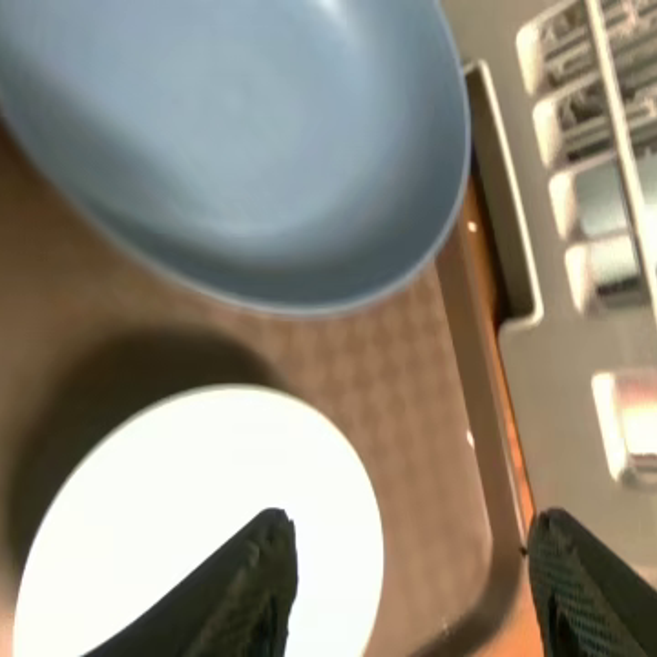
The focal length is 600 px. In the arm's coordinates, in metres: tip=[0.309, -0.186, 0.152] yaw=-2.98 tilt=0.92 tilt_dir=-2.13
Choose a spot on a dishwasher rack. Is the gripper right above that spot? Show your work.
Dishwasher rack: pixel (610, 81)
Going straight down, the gripper lands at: (131, 483)
Gap right in the picture ≈ 0.176 m
Gap up in the picture ≈ 0.187 m
Picture right, in the arm's axes = (cos(yaw), sin(yaw)) = (cos(-2.98), sin(-2.98)) = (-0.987, -0.161)
Picture up, in the arm's axes = (-sin(yaw), cos(yaw)) = (0.161, -0.987)
Move = gap right * picture right + gap up * picture up = 0.176 * (-0.987, -0.161) + 0.187 * (0.161, -0.987) = (-0.144, -0.213) m
Target = tip + move = (0.309, -0.186) + (-0.144, -0.213) = (0.165, -0.399) m
Distance to move = sqrt((-0.144)^2 + (-0.213)^2) = 0.257 m
Lined up (within 0.02 m)? 0.257 >= 0.02, so no
